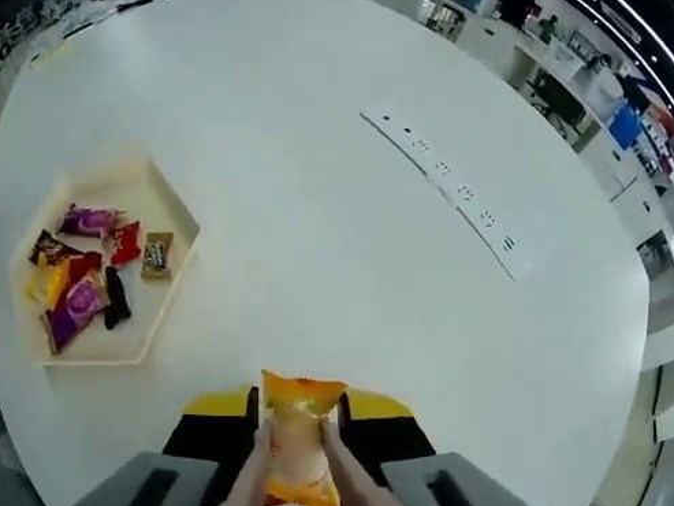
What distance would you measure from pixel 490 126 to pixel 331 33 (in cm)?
37.9

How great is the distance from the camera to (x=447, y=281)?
0.276m

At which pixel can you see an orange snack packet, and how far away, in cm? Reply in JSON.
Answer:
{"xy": [301, 458], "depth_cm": 10.1}

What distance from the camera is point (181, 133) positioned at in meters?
0.288

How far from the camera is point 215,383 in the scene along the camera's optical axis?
190 mm

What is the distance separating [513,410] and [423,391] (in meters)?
0.122

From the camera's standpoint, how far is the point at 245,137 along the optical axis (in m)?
0.303

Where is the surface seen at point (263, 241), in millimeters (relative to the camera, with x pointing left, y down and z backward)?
(65, -11, -250)

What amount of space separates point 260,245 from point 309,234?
46 mm

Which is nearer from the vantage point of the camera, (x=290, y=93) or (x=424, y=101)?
(x=290, y=93)

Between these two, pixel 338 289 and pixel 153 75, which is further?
pixel 153 75

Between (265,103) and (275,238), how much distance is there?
8.13 inches

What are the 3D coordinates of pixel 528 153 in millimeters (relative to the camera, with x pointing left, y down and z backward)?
(-376, -191, -447)

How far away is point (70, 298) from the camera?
0.520ft

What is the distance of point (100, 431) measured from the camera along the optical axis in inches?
5.60

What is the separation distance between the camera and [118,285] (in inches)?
7.43

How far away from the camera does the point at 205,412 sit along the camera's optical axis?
0.076 m

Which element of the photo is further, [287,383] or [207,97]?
[207,97]
